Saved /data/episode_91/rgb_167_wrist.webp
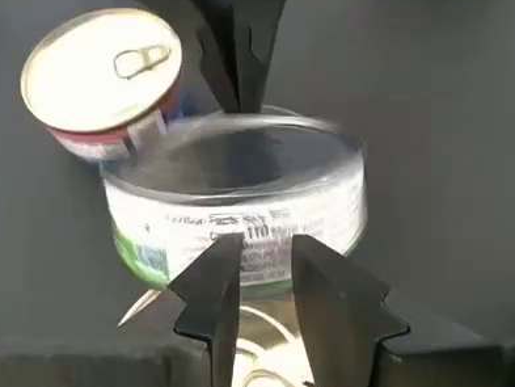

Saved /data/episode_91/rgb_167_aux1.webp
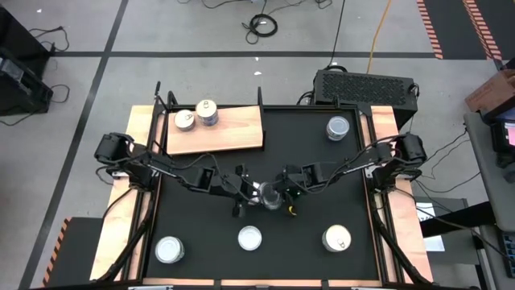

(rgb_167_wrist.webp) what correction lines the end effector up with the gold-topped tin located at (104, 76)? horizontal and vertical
2.9 inches to the left; 1.3 inches up
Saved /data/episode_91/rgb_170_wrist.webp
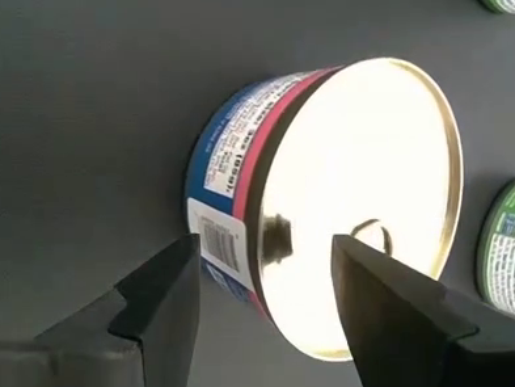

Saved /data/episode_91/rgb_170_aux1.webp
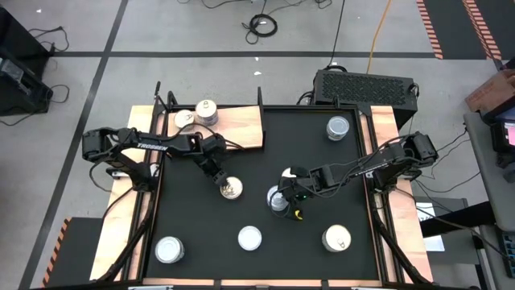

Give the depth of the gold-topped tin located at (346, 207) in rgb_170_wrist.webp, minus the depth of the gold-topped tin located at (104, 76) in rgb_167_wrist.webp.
-4.1 inches
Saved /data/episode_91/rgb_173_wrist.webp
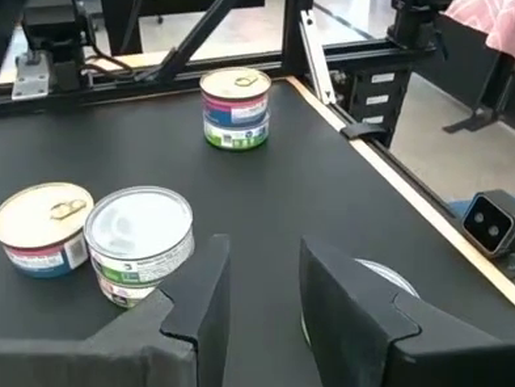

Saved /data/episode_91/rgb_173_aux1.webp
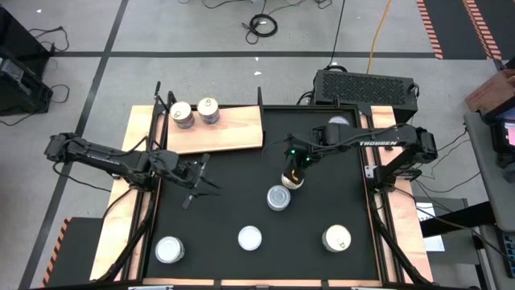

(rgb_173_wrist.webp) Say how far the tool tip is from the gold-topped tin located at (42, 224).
approximately 12.0 inches
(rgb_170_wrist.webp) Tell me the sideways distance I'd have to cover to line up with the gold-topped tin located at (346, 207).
0.9 inches to the right
